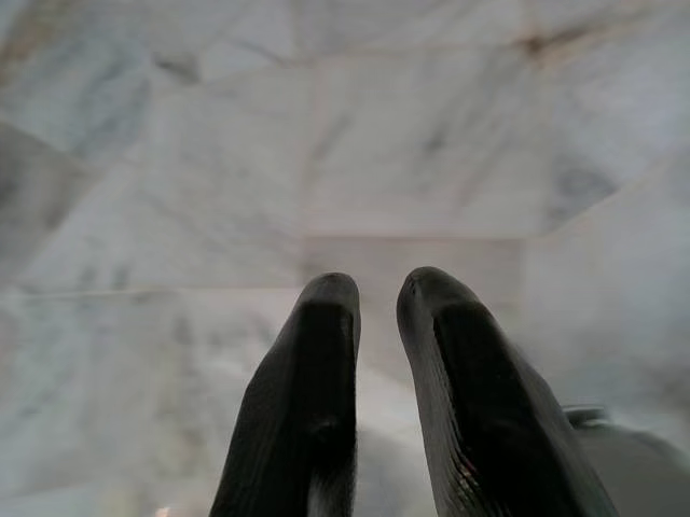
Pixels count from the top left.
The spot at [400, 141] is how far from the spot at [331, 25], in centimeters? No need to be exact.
Approximately 26 centimeters.

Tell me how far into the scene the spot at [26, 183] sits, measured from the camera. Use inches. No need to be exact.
35 inches or so.

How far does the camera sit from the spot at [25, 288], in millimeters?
Its depth is about 874 millimeters.

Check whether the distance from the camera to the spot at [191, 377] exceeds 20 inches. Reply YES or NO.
YES.

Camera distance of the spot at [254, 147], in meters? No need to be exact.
About 0.80 meters from the camera.

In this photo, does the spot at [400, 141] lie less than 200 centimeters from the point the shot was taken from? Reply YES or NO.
YES.

